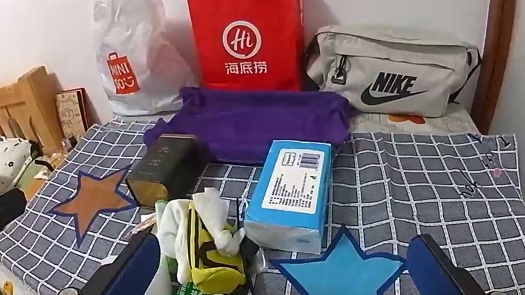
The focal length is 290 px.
**If a vertical line is drawn on the image halfway between the grey Nike pouch and the blue tissue pack, is the grey Nike pouch to its right or left?**
Right.

**After swapping the grey Nike pouch with the blue tissue pack, is the grey Nike pouch on the right or left side of the blue tissue pack, as seen by the camera?**
Left.

**Moving at the same steady speed straight from the camera, which could the gripper reach first, the blue tissue pack or the grey Nike pouch?**
The blue tissue pack.

**Suppose the grey Nike pouch exactly fills one box and the blue tissue pack exactly fills another. Which box holds the blue tissue pack, the bigger box or the smaller box?**
The smaller box.

